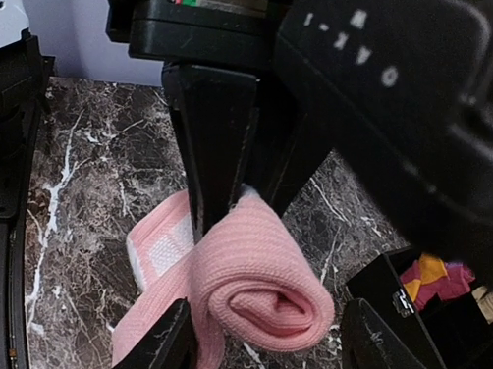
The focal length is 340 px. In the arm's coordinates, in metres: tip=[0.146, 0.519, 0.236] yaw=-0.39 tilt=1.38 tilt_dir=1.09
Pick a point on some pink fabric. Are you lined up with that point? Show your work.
Pink fabric: pixel (246, 281)
Spot straight below the gripper: (270, 315)
Gap right in the picture ≈ -0.015 m
Gap up in the picture ≈ -0.002 m
Picture right, in the arm's axes = (cos(yaw), sin(yaw)) = (cos(-0.39), sin(-0.39)) = (0.925, -0.380)
Picture up, in the arm's axes = (-sin(yaw), cos(yaw)) = (0.380, 0.925)
Move = gap right · picture right + gap up · picture up = -0.015 · (0.925, -0.380) + (-0.002) · (0.380, 0.925) = (-0.015, 0.004) m
Target = tip + move = (0.146, 0.519) + (-0.015, 0.004) = (0.131, 0.523) m
Distance to move = √((-0.015)² + 0.004²) = 0.016 m
Lined up (within 0.02 m)? 0.016 < 0.02, so yes
